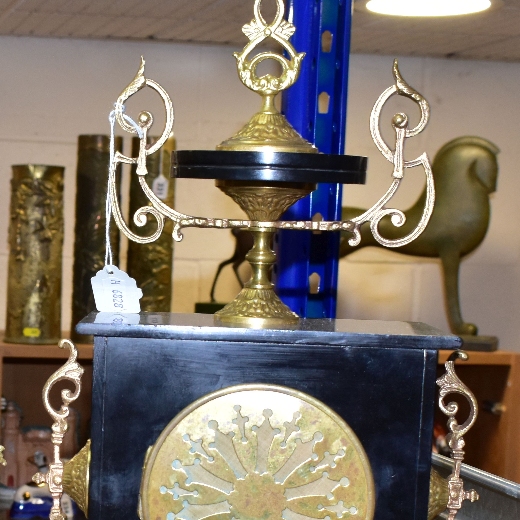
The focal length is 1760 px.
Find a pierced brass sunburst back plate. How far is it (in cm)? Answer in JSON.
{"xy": [258, 496], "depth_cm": 112.4}
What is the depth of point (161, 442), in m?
1.125
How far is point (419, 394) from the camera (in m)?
1.114
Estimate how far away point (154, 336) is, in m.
1.115
